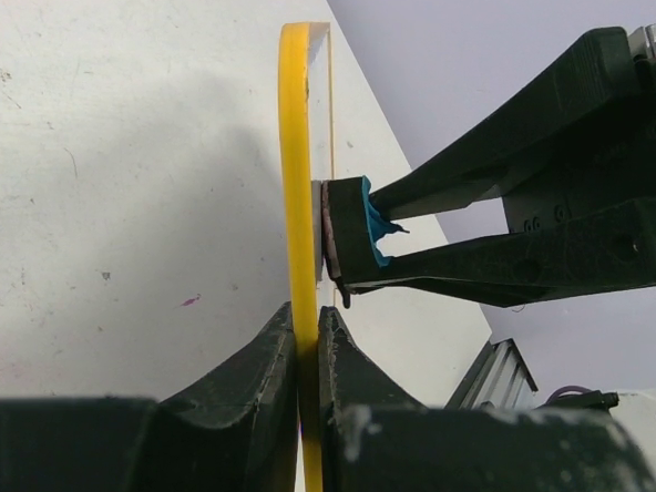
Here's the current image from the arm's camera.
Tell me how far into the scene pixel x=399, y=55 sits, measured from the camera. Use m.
0.773

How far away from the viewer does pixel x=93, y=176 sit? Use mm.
280

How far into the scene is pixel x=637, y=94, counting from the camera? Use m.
0.131

